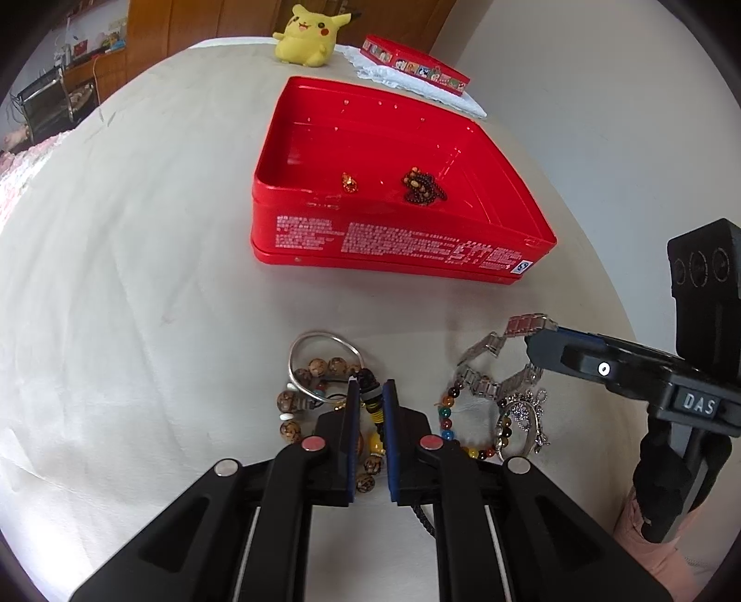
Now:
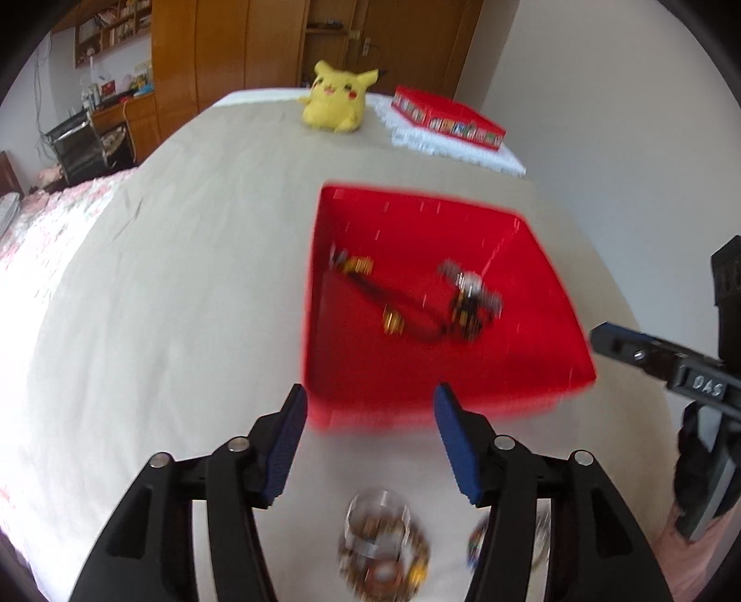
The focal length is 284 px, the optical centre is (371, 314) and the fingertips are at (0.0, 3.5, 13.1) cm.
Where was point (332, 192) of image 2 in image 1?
[297, 81]
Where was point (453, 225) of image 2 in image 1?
[411, 124]
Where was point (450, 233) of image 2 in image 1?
[407, 131]
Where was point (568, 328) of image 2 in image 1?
[523, 202]
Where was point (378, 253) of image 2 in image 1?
[338, 138]
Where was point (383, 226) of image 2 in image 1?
[344, 118]
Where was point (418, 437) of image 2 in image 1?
[369, 278]
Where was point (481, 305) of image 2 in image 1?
[437, 184]
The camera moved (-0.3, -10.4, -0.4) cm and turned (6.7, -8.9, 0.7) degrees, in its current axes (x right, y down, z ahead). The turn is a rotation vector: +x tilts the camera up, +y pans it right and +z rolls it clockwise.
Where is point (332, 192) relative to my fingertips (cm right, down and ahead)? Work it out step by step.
Match in image 1: (297, 81)
Lens distortion: too large to triangulate
Estimated depth ≈ 27.4 cm
Right of the camera ≈ -4.0 cm
Down from the camera ≈ -12.7 cm
From the fingertips = (right, down, depth) - fingertips = (-4.0, -12.7, 27.4) - (0.0, 3.5, 13.1) = (-4.0, -16.2, 14.3) cm
Would the fingertips close on that exact spot? no
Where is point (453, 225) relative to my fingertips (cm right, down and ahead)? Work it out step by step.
Match in image 1: (411, 124)
Lens distortion: too large to triangulate
Estimated depth ≈ 32.4 cm
Right of the camera ≈ 10.0 cm
Down from the camera ≈ -10.9 cm
From the fingertips = (right, down, depth) - fingertips = (10.0, -10.9, 32.4) - (0.0, 3.5, 13.1) = (10.0, -14.4, 19.3) cm
Would the fingertips close on that exact spot? no
